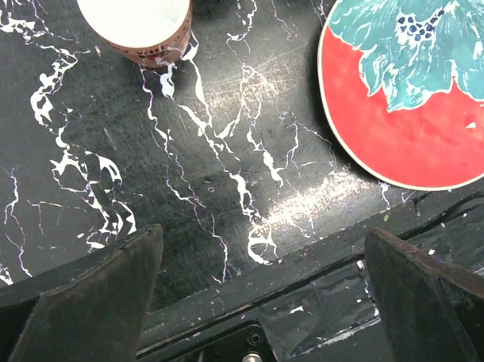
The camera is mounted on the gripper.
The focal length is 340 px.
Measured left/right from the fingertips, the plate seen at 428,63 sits 15.5 cm right.
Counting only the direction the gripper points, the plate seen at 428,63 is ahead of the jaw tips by 21.9 cm.
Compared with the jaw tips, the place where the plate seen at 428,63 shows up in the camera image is higher.
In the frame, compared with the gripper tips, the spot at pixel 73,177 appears higher.
